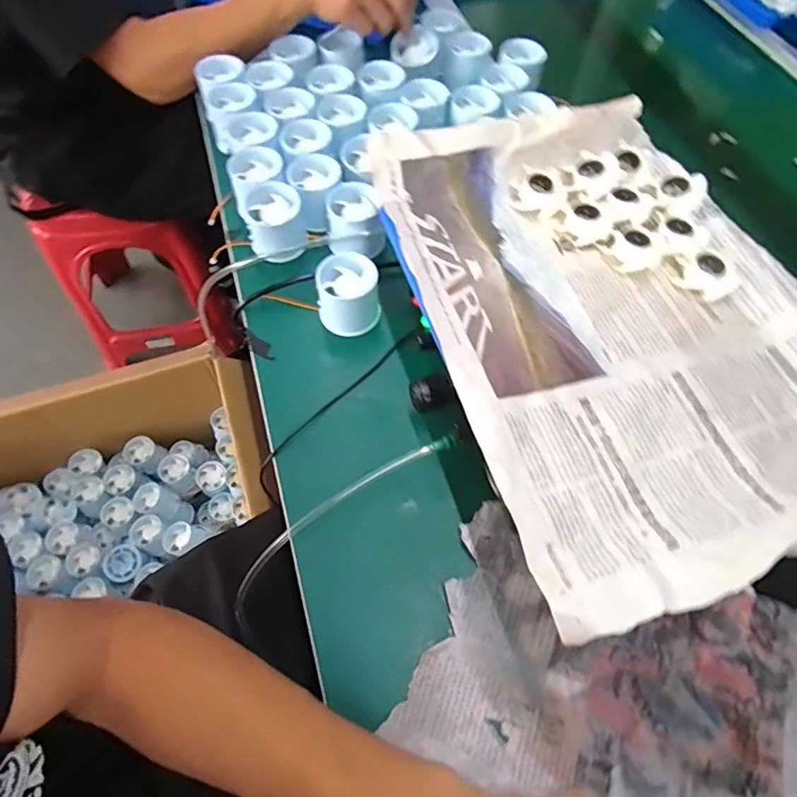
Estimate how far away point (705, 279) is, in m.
0.359
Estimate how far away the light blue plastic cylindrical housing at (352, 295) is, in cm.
43.6
